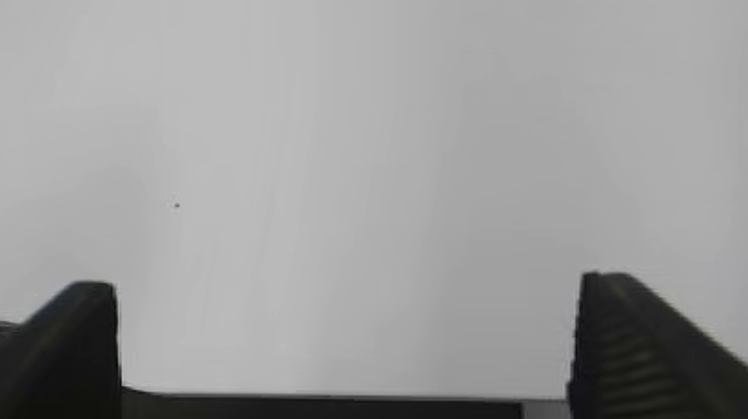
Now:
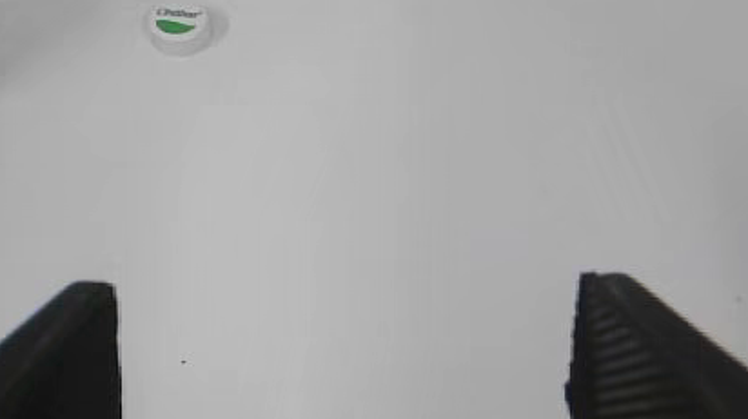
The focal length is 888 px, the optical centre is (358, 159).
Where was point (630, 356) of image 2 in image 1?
on the gripper
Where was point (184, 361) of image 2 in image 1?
[175, 204]
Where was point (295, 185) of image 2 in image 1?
out of view
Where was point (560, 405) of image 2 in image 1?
[581, 249]
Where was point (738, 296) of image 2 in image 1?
out of view
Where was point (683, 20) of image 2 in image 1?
out of view
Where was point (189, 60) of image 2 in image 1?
out of view
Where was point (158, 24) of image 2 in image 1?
out of view
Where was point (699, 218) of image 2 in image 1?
out of view
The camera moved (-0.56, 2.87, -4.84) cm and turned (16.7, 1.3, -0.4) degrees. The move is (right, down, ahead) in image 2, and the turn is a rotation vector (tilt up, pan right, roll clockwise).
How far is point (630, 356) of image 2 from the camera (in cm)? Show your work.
Same point in image 1: it moves with the camera, so can't triangulate
Depth by eye: about 9.9 cm
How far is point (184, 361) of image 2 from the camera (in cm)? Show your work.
Same point in image 1: (175, 204)
Lens distortion: small
Without the rotation = (175, 204) rotated by (-16.7, -1.3, 0.4) degrees = (141, 475)
Parallax in y = 475 - 361 = 114 px
Pixels from centre = 475 - 159 = 316 px
Depth = (focal length * move down - pixels from centre * move ahead) / parallax = (888 * 2.87 - 316 * (-4.84)) / 114 = (2548.56 - (-1529.44)) / 114 = 4078 / 114 = 35.8 cm
